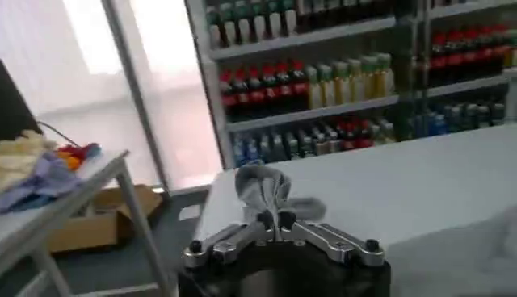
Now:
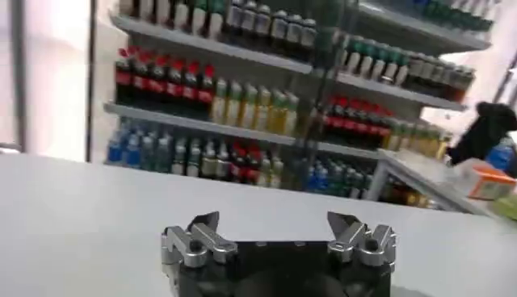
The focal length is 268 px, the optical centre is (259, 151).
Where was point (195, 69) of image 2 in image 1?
[284, 68]
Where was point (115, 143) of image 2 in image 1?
[240, 155]
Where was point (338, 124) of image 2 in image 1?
[442, 63]
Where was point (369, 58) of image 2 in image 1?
out of view
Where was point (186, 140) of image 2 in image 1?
[292, 134]
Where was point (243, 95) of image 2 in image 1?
[334, 73]
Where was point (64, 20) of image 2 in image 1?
[163, 74]
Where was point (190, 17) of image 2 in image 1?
[267, 24]
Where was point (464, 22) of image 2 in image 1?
out of view
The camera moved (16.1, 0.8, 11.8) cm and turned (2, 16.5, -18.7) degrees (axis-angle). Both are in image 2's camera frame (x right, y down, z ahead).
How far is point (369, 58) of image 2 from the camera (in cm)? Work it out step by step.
In image 1: out of view, so can't triangulate
Depth by eye ~ 133.8 cm
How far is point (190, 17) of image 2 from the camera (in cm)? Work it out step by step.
In image 1: (267, 24)
Lens distortion: small
Corrected for the turn = (267, 24) rotated by (-2, -16.5, 18.7) degrees = (230, 31)
Disparity in x = 230 - 190 = 40 px
Pixels from centre = 230 - 259 = -29 px
Depth = (focal length * move right - pixels from centre * move ahead) / disparity = (268 * 16.1 - (-29) * 11.8) / 40 = (4314.8 - (-342.2)) / 40 = 4657 / 40 = 116.4 cm
